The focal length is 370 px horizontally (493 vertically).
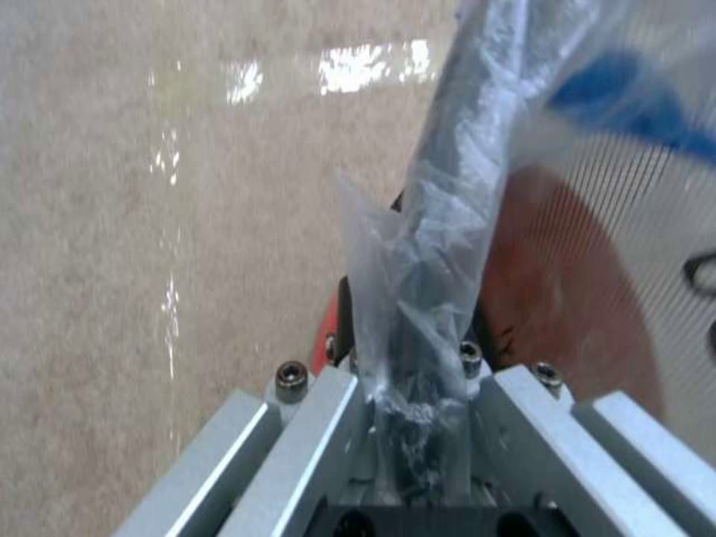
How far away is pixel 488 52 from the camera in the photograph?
103 millimetres

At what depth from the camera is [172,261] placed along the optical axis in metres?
0.361

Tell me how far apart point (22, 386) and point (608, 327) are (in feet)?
1.518

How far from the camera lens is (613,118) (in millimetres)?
167

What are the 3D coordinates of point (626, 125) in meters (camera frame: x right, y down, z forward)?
(0.124, -0.049, 0.168)

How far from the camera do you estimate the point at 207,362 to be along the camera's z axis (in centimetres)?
34.3

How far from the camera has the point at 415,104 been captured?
1.397 feet

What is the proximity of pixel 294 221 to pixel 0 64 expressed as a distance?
1.142ft

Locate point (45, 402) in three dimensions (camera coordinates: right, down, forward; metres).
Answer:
(-0.280, 0.091, 0.322)

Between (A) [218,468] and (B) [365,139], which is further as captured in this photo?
(B) [365,139]

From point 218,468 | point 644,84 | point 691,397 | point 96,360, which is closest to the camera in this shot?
point 218,468

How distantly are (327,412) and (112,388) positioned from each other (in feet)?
1.112

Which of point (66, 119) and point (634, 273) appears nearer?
point (634, 273)

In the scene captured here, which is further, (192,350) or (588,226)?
(192,350)

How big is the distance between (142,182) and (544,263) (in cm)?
37.8

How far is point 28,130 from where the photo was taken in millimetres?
379

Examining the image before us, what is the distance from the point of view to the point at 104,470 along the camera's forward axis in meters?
0.314

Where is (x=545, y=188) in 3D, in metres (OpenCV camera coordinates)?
(0.105, -0.033, 0.205)

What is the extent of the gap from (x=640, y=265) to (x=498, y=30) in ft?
0.478

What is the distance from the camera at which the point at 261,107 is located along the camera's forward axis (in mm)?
408

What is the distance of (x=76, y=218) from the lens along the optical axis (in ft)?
1.189

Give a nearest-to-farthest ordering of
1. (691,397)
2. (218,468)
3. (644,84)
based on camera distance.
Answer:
(218,468) < (644,84) < (691,397)

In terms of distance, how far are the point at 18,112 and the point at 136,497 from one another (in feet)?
1.078
